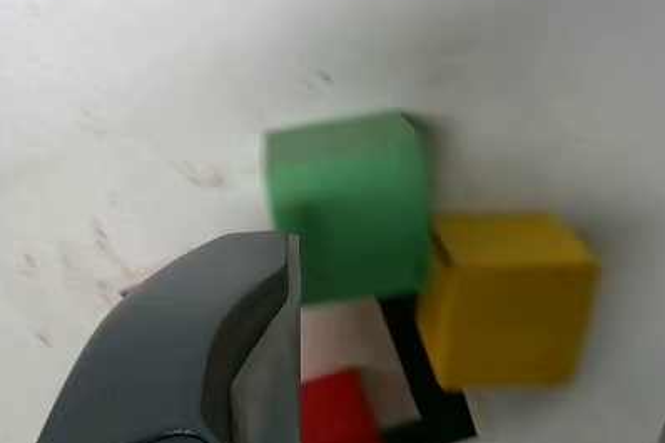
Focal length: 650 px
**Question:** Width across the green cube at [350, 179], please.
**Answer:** 3.8 cm

